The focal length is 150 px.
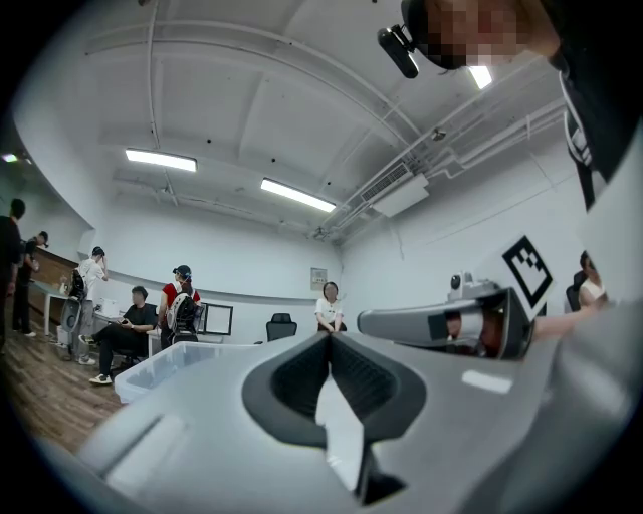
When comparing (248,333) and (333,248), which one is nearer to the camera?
(248,333)

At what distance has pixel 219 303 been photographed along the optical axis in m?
2.41

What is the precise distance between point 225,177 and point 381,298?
3.66 m

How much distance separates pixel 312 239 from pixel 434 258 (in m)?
2.71

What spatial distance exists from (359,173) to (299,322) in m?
3.21

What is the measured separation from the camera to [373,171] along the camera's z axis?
2.40 meters

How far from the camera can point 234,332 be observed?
2391mm

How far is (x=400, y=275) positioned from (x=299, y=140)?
9.030 feet

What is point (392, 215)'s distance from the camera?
261.9 cm

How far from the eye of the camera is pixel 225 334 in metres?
1.90

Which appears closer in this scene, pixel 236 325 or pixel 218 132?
pixel 218 132

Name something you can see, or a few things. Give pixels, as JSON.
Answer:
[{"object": "basket", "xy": [162, 369]}]

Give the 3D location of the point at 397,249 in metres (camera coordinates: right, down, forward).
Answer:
(1.367, -0.140, 2.690)

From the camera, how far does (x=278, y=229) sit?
3.23 metres

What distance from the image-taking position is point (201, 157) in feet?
5.23

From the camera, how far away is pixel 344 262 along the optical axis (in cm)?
394.4

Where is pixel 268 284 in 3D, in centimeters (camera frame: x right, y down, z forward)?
(-114.3, 56.7, 295.1)

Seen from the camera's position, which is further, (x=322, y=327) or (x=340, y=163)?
(x=340, y=163)
